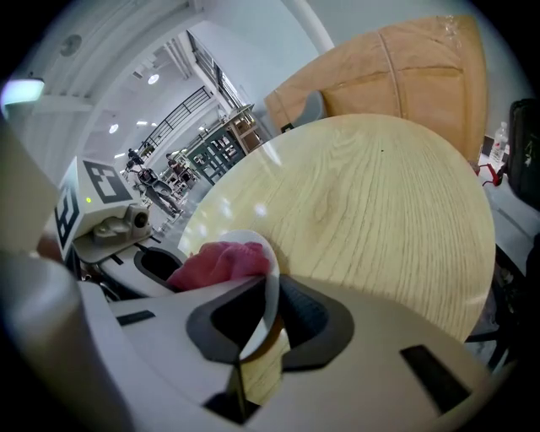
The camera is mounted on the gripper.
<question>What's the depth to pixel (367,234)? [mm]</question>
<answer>97 mm, roughly.</answer>
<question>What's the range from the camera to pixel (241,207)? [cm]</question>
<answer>Looks like 23.9 cm.</answer>
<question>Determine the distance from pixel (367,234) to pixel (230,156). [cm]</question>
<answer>About 286.4 cm, straight-line.</answer>
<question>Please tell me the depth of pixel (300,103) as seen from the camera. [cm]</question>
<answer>97.2 cm from the camera.</answer>
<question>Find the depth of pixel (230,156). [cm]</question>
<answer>251.4 cm from the camera.</answer>
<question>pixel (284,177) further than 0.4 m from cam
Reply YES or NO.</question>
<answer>NO.</answer>
